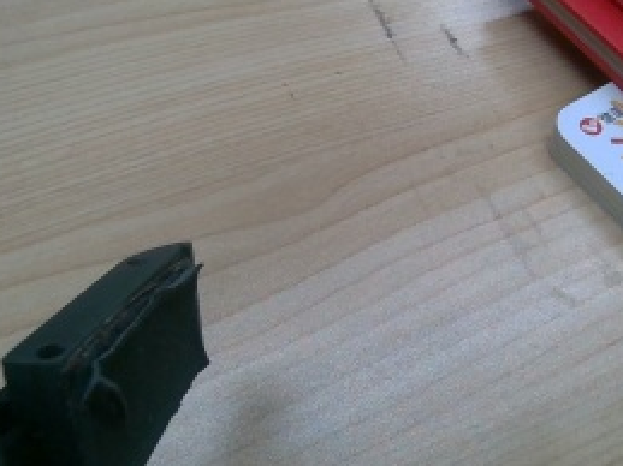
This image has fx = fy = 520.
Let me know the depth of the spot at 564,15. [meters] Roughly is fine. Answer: Around 0.16m.
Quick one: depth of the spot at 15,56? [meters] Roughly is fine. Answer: Roughly 0.20m.
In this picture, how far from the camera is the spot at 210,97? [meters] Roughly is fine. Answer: About 0.18m.
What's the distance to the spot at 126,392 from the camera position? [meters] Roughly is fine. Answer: Maybe 0.07m.
